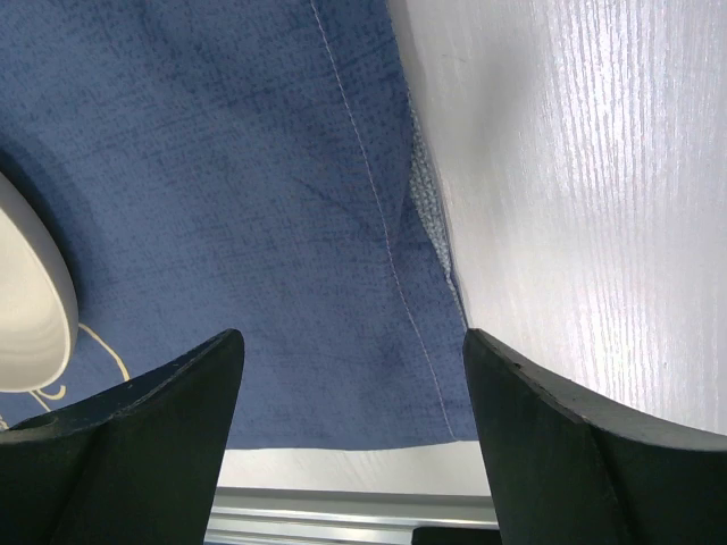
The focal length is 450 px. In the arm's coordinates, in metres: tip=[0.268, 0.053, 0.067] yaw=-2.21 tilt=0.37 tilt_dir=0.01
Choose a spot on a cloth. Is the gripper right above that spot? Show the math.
Cloth: pixel (208, 153)
Going straight down, the gripper lands at: (380, 261)
Error right in the image ≈ -0.072 m
Error up in the image ≈ 0.041 m
Image right, in the arm's axes = (cos(yaw), sin(yaw)) = (cos(-2.21), sin(-2.21)) = (-0.597, -0.803)
Image up, in the arm's axes = (-sin(yaw), cos(yaw)) = (0.803, -0.597)
Move = error right · image right + error up · image up = -0.072 · (-0.597, -0.803) + 0.041 · (0.803, -0.597) = (0.076, 0.033) m
Goal = tip + move = (0.268, 0.053) + (0.076, 0.033) = (0.344, 0.086) m
Length of the move = √(0.076² + 0.033²) = 0.083 m
Lined up (within 0.02 m)? 0.083 ≥ 0.02, so no
